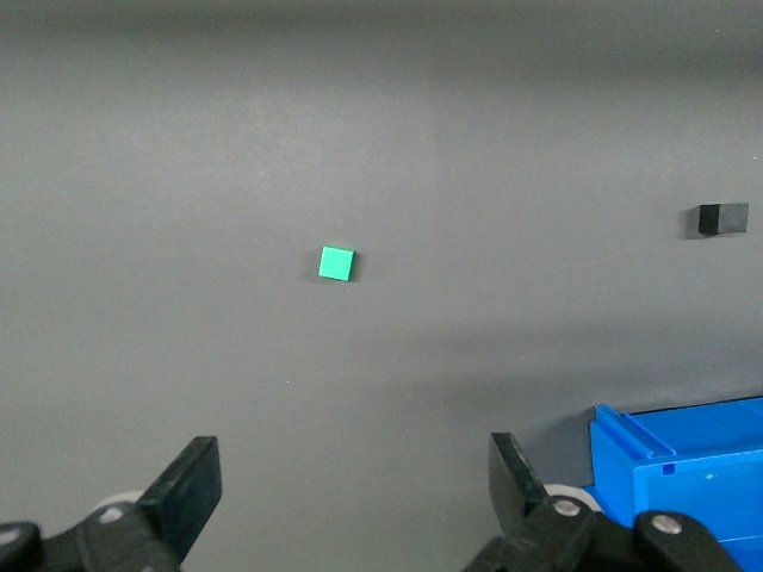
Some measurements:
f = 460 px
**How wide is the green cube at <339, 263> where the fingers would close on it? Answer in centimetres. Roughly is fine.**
Best guess: 4 centimetres.

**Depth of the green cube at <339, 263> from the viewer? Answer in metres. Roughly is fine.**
It's roughly 0.57 metres from the lens.

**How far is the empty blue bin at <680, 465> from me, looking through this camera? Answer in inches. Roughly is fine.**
Its depth is about 18 inches.

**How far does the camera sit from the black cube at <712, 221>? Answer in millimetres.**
About 564 millimetres from the camera.

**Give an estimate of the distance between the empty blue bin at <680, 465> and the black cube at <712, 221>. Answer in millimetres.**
It's about 300 millimetres.

